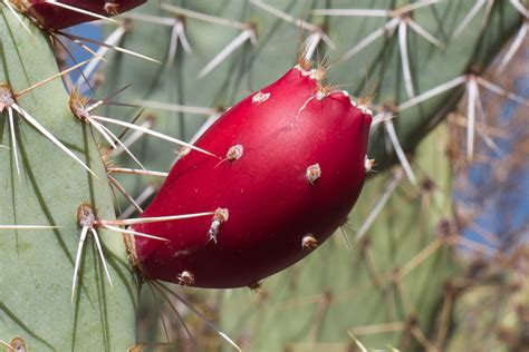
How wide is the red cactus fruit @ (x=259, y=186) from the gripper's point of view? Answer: 36 mm
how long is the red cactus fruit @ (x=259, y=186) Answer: 62 mm
